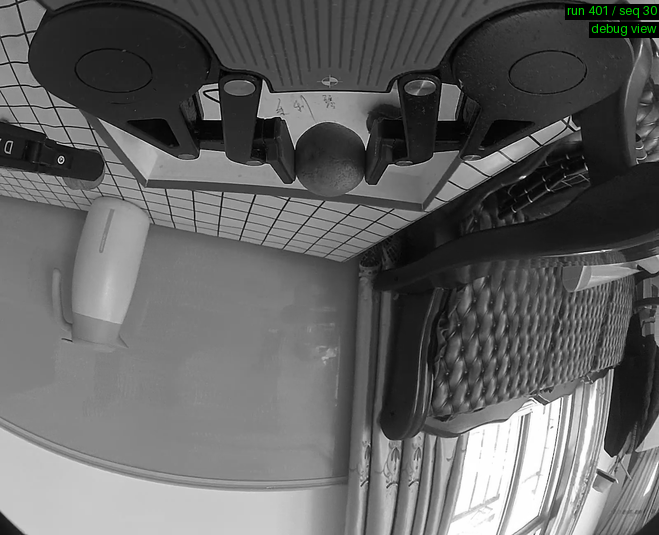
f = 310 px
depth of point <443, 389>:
56.4cm.
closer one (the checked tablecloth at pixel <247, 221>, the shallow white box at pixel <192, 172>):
The shallow white box.
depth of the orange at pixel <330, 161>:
13.1cm.
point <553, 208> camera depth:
53.8cm.
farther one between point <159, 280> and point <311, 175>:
Point <159, 280>.
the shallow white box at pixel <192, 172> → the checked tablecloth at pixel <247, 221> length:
21.2cm.
